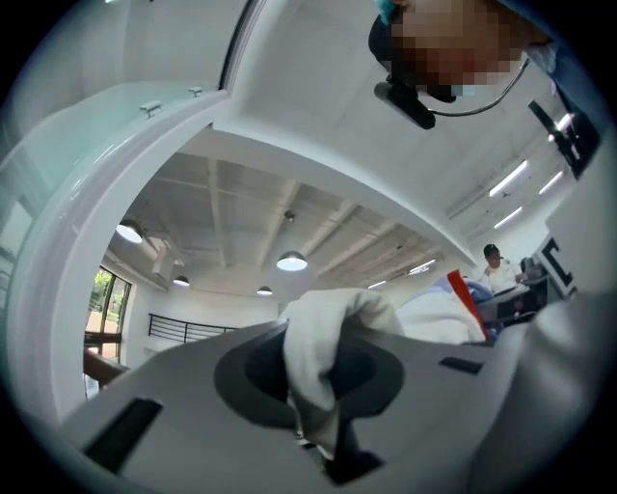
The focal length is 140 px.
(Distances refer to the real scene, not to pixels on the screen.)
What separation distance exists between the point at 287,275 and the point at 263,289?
5.824ft

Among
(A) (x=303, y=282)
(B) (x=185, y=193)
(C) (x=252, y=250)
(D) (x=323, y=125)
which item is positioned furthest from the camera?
(A) (x=303, y=282)

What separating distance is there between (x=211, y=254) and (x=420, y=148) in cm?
622.0

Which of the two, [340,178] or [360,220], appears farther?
[360,220]

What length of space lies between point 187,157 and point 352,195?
260.3 centimetres

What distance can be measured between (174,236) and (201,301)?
7.888 feet

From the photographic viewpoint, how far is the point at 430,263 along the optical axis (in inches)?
197.11

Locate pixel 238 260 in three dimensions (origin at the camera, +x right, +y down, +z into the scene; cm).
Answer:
(-255.6, 51.1, 500.8)

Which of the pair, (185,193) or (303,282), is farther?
(303,282)

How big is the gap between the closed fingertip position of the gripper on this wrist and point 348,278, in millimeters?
6799

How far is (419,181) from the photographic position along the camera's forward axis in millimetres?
2690

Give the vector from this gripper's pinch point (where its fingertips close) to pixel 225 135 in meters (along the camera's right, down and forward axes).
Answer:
(-0.504, -0.718, 0.559)

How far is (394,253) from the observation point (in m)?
4.97

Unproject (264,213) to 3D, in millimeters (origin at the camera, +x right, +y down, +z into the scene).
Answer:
(-1011, -772, 3233)

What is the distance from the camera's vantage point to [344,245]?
4.92m

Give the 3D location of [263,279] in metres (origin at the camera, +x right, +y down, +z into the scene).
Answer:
(-1.801, 1.301, 5.633)

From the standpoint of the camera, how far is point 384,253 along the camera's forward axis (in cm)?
517.4

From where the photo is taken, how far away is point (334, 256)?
18.123ft

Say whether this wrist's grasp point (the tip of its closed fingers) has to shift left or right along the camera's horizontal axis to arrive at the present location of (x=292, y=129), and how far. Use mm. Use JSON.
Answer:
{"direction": "left", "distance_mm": 154}

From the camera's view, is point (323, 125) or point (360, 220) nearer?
point (323, 125)

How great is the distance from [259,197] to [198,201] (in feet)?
4.39

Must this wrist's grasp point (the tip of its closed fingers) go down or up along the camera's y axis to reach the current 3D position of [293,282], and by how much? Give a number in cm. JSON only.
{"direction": "down", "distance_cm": 147.6}

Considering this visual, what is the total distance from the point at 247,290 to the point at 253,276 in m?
0.61

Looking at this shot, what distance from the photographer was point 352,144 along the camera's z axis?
5.545ft

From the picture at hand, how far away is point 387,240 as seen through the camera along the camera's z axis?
14.342 feet

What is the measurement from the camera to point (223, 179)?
2293 millimetres

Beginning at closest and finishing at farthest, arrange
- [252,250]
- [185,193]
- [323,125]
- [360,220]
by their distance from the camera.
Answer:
[323,125] → [185,193] → [360,220] → [252,250]
